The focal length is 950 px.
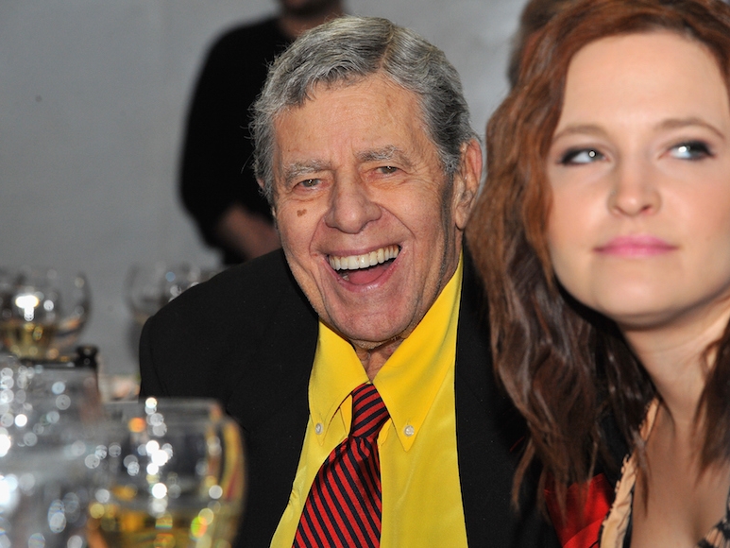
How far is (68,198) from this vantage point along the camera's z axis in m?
4.82

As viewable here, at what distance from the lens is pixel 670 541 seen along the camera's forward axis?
4.21ft

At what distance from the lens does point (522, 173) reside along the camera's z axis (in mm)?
1203

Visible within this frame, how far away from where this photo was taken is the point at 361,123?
1642mm

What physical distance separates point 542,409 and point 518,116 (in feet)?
1.38

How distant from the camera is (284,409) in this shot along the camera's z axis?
68.6 inches

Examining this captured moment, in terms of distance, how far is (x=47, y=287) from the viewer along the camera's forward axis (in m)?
2.38

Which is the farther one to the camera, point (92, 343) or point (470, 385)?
point (92, 343)

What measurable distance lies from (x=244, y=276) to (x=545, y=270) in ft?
2.90

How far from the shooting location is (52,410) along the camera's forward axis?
0.87 m

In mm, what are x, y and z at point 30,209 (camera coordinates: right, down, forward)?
(-1708, -331, 4868)

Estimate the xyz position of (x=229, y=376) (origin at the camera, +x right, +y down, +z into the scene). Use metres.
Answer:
(-0.26, 0.20, 1.81)

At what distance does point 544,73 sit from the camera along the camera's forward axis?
46.5 inches

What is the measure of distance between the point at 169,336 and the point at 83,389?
3.20ft

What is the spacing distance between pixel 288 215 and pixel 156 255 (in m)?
3.17

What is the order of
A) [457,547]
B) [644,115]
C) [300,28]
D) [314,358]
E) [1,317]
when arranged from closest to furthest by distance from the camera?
[644,115]
[457,547]
[314,358]
[1,317]
[300,28]

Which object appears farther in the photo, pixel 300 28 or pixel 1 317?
pixel 300 28

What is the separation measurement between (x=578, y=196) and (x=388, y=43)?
27.6 inches

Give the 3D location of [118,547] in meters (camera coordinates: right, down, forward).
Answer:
(-0.22, 0.24, 0.85)

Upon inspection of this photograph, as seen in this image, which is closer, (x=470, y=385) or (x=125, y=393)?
(x=470, y=385)

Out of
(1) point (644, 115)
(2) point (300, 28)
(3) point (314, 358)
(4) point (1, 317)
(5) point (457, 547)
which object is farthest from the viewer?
(2) point (300, 28)

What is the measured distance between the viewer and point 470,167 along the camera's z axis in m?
1.88

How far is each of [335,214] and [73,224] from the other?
347cm
